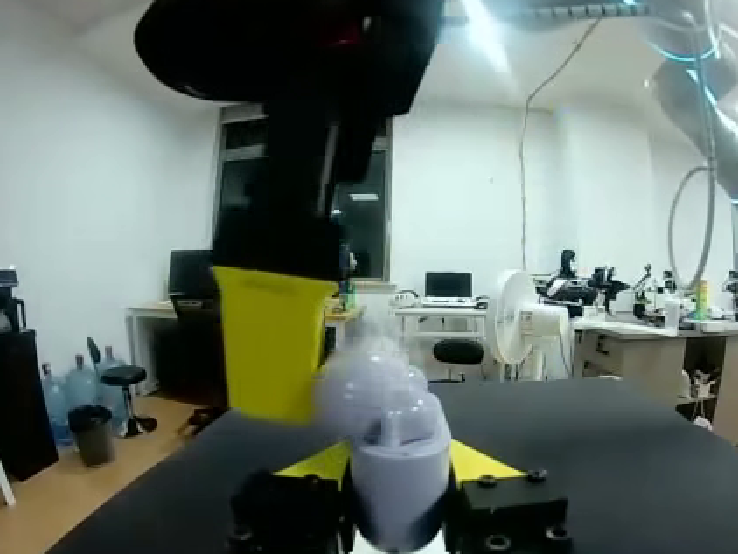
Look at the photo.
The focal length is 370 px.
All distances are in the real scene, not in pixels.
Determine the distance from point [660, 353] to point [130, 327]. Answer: about 3.33 m
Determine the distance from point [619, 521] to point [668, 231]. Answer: about 3.34 m
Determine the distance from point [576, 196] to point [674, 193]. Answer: about 1.08 m
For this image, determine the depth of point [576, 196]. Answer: about 2.59 m
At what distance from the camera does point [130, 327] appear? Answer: about 2.40 m
